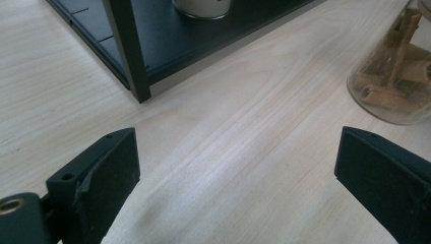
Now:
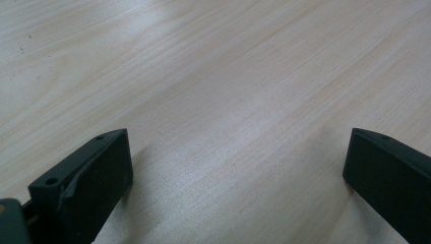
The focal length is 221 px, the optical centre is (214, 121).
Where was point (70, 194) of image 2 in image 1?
on the gripper
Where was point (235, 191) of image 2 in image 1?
out of view
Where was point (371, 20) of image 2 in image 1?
[279, 216]
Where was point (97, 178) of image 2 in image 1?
on the gripper
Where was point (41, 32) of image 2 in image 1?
out of view
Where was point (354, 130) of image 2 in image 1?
on the gripper
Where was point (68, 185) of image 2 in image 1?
on the gripper
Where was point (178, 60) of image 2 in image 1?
out of view
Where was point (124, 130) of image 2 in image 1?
on the gripper
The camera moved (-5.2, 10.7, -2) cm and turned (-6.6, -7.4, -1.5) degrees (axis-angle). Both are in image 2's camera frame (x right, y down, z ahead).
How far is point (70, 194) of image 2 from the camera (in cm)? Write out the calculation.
In image 1: it moves with the camera, so can't triangulate
Estimated depth ~ 5.4 cm
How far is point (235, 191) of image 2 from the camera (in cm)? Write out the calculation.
In image 1: out of view, so can't triangulate
Estimated depth ~ 9.4 cm
